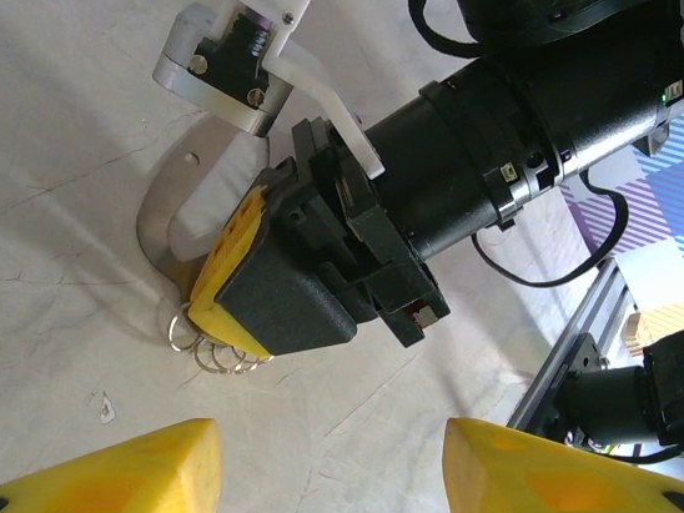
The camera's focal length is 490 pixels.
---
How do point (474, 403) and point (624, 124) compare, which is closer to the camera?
Point (624, 124).
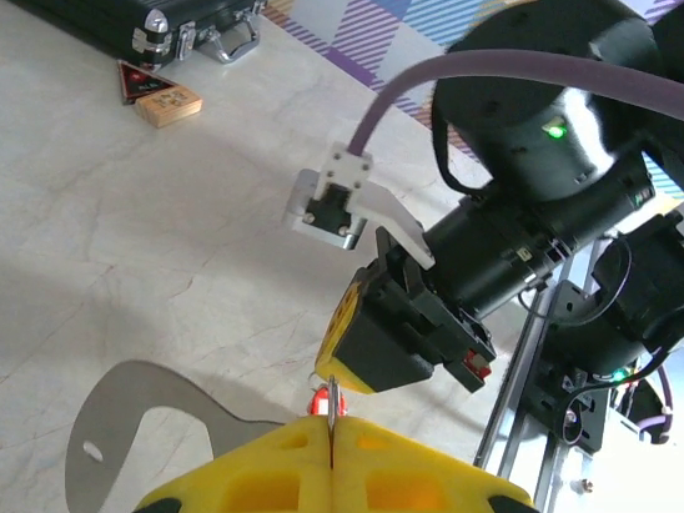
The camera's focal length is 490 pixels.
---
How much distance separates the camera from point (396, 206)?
25.2cm.
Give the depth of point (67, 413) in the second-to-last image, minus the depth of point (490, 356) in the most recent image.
-6.5cm.
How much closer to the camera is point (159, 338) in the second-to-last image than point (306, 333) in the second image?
15.4cm.
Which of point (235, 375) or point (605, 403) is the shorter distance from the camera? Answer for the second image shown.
Point (235, 375).
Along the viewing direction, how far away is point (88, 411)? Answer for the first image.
18.2cm.
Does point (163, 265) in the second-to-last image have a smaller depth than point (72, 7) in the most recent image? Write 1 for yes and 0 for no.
1
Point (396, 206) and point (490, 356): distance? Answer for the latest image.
8.8cm.
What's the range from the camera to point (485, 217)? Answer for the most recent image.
24.2cm.
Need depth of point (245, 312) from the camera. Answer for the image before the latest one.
18.4cm.
